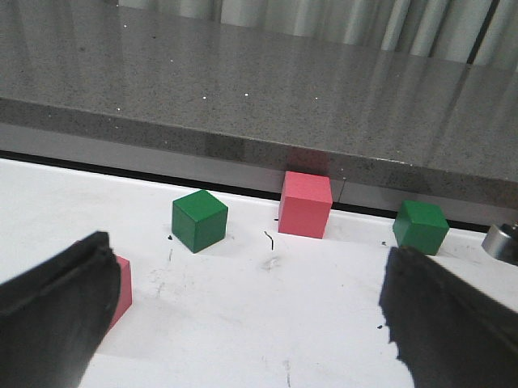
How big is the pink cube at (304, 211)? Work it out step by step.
True size ≈ 8.1 cm
Endpoints: (301, 235), (310, 174)
Size in pixels = √((310 − 301)² + (235 − 174)²) = 62 px
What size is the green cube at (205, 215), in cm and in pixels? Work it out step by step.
True size ≈ 7.4 cm
Endpoints: (172, 233), (225, 206)
Size in pixels = √((225 − 172)² + (233 − 206)²) = 59 px
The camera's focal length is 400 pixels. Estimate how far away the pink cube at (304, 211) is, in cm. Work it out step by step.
Depth = focal length × true size ÷ size in pixels = 400 × 8.1 ÷ 62 = 52.3 cm
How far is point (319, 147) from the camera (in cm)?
53.1
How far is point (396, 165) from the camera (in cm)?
52.8
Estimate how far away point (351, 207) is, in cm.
58.0
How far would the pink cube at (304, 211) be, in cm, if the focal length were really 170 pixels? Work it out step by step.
Depth = focal length × true size ÷ size in pixels = 170 × 8.1 ÷ 62 = 22.2 cm
